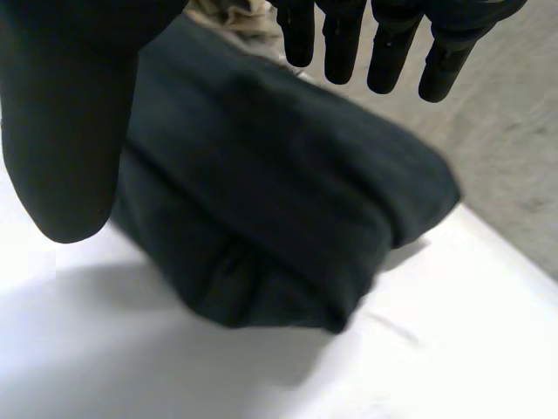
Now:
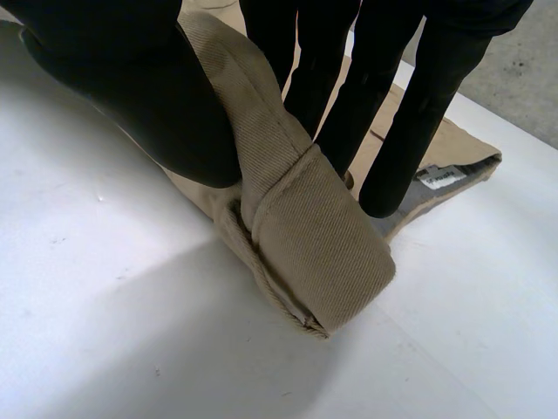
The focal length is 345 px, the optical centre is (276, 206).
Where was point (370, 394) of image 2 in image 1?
out of view
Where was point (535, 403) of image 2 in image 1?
out of view
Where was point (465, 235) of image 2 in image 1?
[506, 368]
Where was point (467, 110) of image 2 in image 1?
[485, 233]
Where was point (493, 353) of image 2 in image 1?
out of view
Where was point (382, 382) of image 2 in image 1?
out of view
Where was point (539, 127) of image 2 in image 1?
[549, 265]
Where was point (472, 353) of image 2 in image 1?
out of view
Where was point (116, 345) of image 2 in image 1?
out of view
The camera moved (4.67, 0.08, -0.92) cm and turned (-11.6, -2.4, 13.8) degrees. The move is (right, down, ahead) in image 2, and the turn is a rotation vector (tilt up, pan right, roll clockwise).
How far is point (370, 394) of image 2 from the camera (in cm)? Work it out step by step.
In image 1: out of view, so can't triangulate
Depth ≈ 14.0 cm
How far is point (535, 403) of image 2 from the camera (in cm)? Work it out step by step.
In image 1: out of view, so can't triangulate
Depth ≈ 16.3 cm
